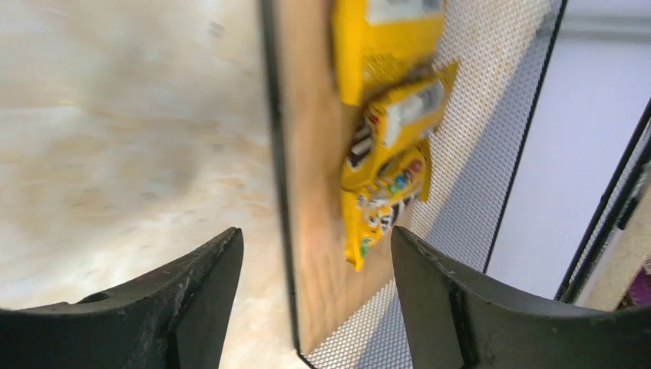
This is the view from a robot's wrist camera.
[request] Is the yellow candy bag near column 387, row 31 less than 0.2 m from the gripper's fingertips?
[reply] Yes
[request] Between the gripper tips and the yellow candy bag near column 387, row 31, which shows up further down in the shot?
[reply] The gripper tips
